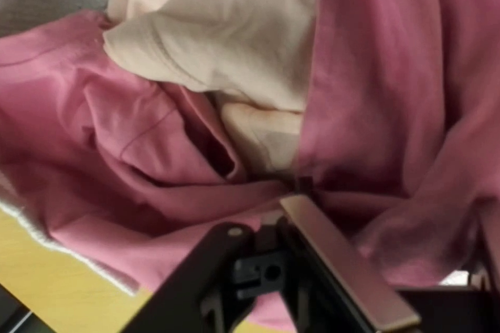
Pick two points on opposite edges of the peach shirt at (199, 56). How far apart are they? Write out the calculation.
Real size ~ 8.8 cm
Opposite edges: (104, 49), (310, 65)
Apparent size = sqrt((310 - 104)**2 + (65 - 49)**2) = 207 px
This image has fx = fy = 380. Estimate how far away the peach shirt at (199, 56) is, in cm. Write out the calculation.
Distance from the camera = focal length * real size / apparent size = 380 * 8.8 / 207 = 16.2 cm
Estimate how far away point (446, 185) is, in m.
0.133
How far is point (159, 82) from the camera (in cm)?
18.7
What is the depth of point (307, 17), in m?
0.153
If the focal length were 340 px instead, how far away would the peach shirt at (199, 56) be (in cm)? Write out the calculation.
Distance from the camera = focal length * real size / apparent size = 340 * 8.8 / 207 = 14.5 cm
